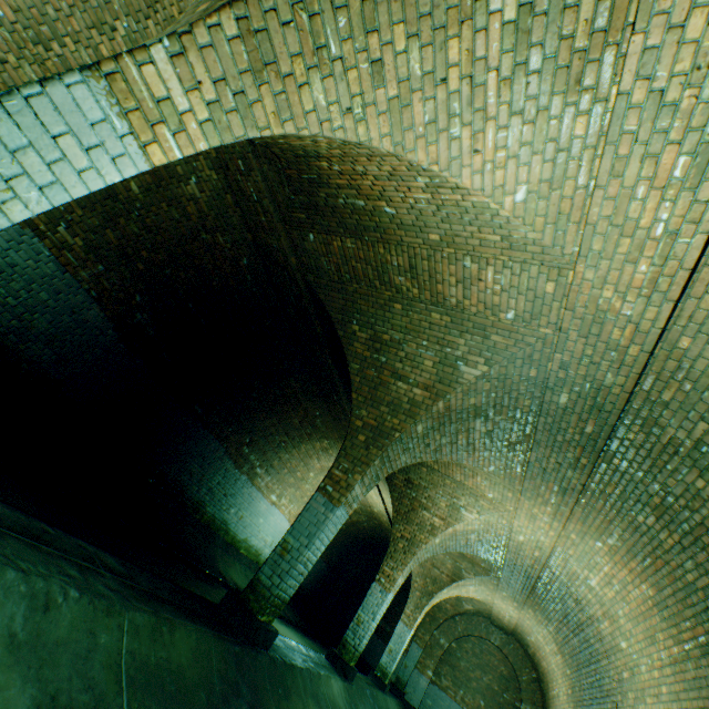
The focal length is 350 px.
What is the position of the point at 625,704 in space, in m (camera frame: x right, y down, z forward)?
(4.79, 6.18, 6.27)

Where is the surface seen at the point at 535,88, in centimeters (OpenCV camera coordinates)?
(134, -197, 262)

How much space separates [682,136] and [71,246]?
762 cm

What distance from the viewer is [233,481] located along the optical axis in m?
10.3

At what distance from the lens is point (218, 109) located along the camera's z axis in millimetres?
2152

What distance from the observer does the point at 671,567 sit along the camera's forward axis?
4652 millimetres

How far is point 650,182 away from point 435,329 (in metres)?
2.81

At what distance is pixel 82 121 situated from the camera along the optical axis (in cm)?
172

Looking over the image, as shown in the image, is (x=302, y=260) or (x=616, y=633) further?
(x=616, y=633)

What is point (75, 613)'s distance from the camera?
2.13 metres

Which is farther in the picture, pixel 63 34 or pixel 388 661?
pixel 388 661

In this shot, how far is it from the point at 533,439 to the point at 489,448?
89 centimetres

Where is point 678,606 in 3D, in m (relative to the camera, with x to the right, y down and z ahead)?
(4.28, 3.33, 4.68)

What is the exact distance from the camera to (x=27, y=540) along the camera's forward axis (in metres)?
2.27

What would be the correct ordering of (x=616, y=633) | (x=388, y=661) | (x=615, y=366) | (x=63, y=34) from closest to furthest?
(x=615, y=366) < (x=63, y=34) < (x=616, y=633) < (x=388, y=661)

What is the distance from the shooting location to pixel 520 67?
255cm

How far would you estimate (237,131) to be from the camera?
2275 millimetres

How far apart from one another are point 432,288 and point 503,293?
36.8 inches

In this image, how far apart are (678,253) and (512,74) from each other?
1889mm

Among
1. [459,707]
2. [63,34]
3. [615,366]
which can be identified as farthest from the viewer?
[459,707]

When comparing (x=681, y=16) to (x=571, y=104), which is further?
(x=571, y=104)

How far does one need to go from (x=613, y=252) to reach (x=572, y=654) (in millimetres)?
11110

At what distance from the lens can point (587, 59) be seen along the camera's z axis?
2439 millimetres
